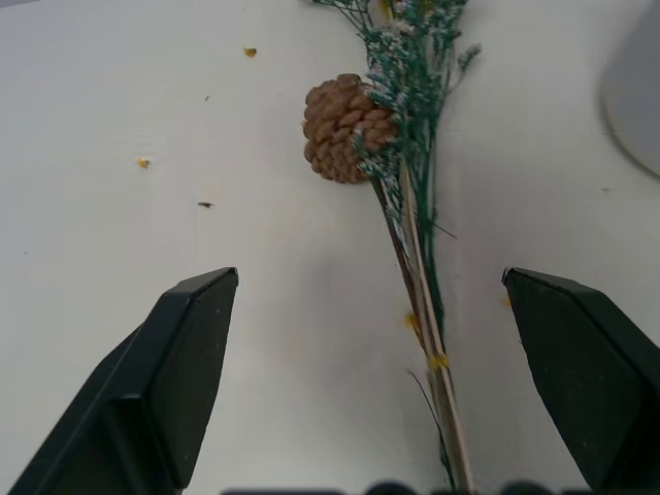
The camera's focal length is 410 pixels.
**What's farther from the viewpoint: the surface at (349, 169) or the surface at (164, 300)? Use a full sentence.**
Of the surface at (349, 169) and the surface at (164, 300), the one farther from the camera is the surface at (349, 169).

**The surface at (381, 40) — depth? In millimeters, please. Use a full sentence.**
Relative to the camera, the surface at (381, 40) sits at a depth of 160 millimeters.

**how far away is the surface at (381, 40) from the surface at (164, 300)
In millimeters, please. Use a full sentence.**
The surface at (381, 40) lies at a distance from the surface at (164, 300) of about 136 millimeters.

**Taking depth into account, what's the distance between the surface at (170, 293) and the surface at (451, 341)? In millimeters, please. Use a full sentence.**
The segment joining the surface at (170, 293) and the surface at (451, 341) has a length of 98 millimeters.

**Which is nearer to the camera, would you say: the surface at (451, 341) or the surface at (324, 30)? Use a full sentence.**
Looking at the surface at (451, 341) and the surface at (324, 30), the camera sits closer to the surface at (451, 341).

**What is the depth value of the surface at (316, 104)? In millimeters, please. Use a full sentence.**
Relative to the camera, the surface at (316, 104) sits at a depth of 160 millimeters.

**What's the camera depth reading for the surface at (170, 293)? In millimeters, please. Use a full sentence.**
Seen from the camera, the surface at (170, 293) lies at a depth of 77 millimeters.

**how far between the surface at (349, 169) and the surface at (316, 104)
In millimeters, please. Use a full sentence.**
The Euclidean distance from the surface at (349, 169) to the surface at (316, 104) measures 29 millimeters.

